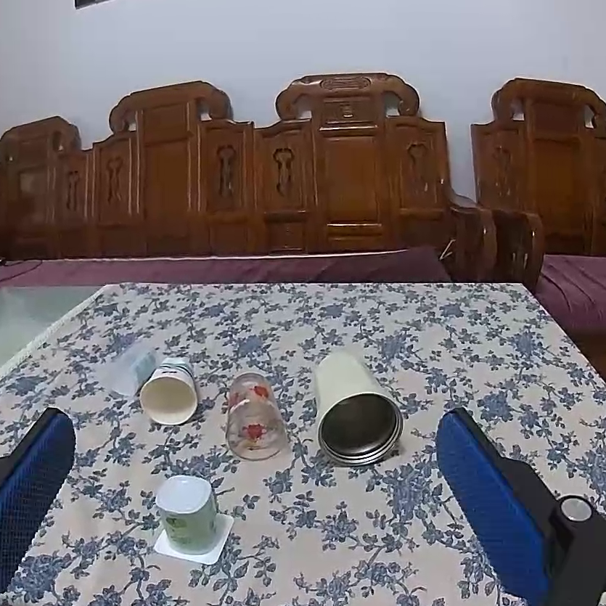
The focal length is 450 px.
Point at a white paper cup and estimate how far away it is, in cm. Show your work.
Pixel: (170, 391)
Opposite edges: (151, 376), (196, 409)
Size in the image = √((196 - 151)² + (409 - 376)²) = 56 px
Real size ≈ 7.0 cm
Depth = focal length · real size / size in the image = 450 · 7.0 / 56 = 56.2 cm
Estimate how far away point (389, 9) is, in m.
1.367
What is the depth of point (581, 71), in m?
1.229
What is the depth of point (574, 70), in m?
1.238
